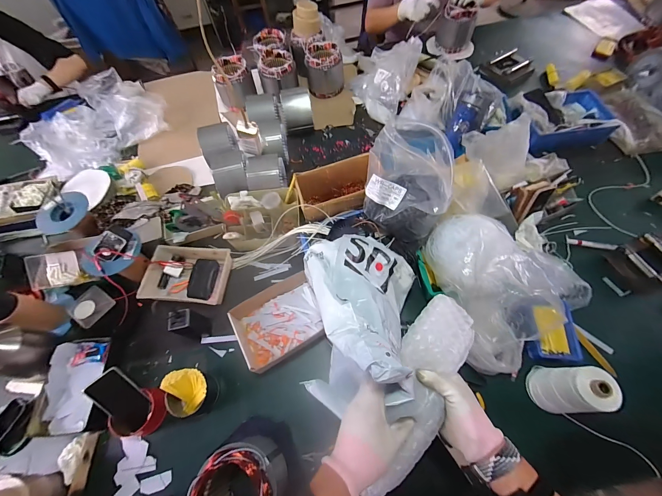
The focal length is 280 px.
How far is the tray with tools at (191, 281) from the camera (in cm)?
85.3
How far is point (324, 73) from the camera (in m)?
1.121
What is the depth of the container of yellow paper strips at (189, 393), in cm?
68.2
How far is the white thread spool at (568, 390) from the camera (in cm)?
61.0
